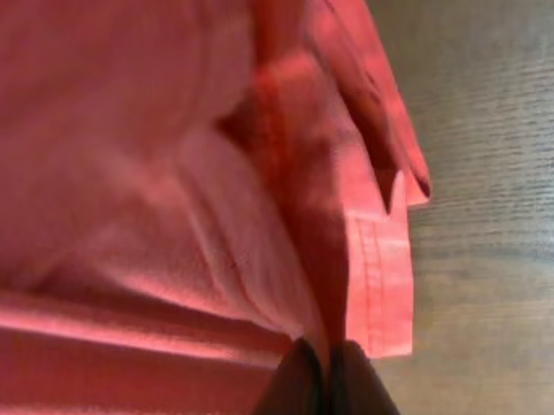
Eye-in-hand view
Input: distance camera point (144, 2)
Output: It's about 0.160m away.
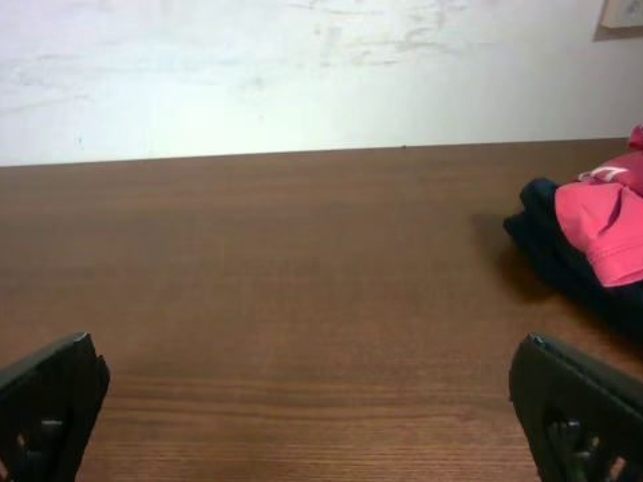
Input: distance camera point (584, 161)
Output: It's about 0.550m away.
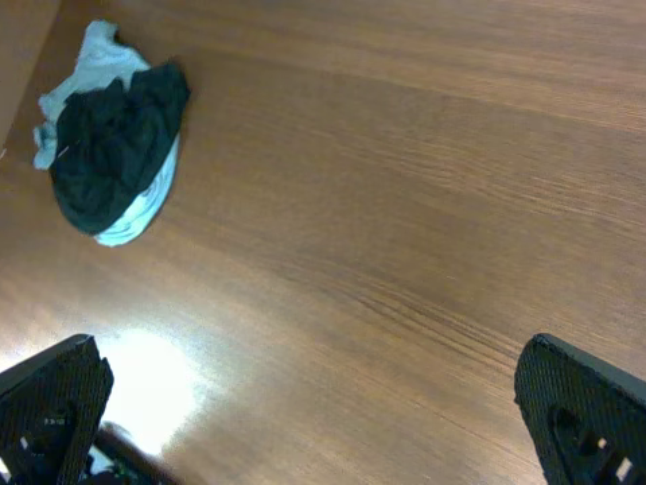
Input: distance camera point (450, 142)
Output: It's about 0.506m away.
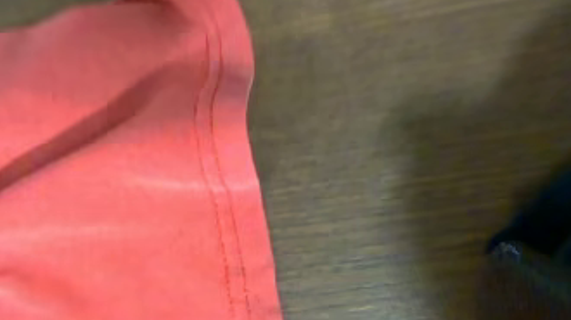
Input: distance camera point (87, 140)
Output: It's about 0.218m away.
